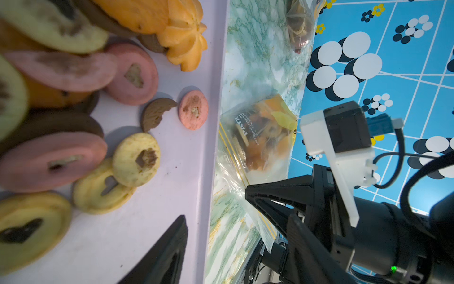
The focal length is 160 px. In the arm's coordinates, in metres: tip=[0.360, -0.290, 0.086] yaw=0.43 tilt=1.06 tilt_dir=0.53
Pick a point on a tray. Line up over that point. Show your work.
Tray: at (104, 244)
Going straight down, the gripper lands at: (159, 184)
Error right in the picture ~ -0.042 m
Error up in the picture ~ -0.016 m
Picture right, in the arm's axes = (cos(yaw), sin(yaw)) = (cos(0.43), sin(0.43)) = (0.909, 0.417)
Picture up, in the arm's axes = (-sin(yaw), cos(yaw)) = (-0.417, 0.909)
Move = error right * picture right + error up * picture up = -0.042 * (0.909, 0.417) + (-0.016) * (-0.417, 0.909) = (-0.032, -0.032) m
Goal = tip + move = (0.360, -0.290) + (-0.032, -0.032) = (0.328, -0.322) m
Distance to move = sqrt((-0.032)**2 + (-0.032)**2) = 0.045 m
Lined up already (within 0.02 m)? 0.045 >= 0.02, so no
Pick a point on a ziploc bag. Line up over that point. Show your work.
Ziploc bag: at (257, 126)
Going straight down, the gripper lands at: (159, 184)
Error right in the picture ~ 0.137 m
Error up in the picture ~ 0.008 m
Picture right, in the arm's axes = (cos(yaw), sin(yaw)) = (cos(0.43), sin(0.43)) = (0.909, 0.417)
Picture up, in the arm's axes = (-sin(yaw), cos(yaw)) = (-0.417, 0.909)
Move = error right * picture right + error up * picture up = 0.137 * (0.909, 0.417) + 0.008 * (-0.417, 0.909) = (0.121, 0.064) m
Goal = tip + move = (0.360, -0.290) + (0.121, 0.064) = (0.481, -0.226) m
Distance to move = sqrt(0.121**2 + 0.064**2) = 0.137 m
Lined up already (within 0.02 m)? 0.137 >= 0.02, so no
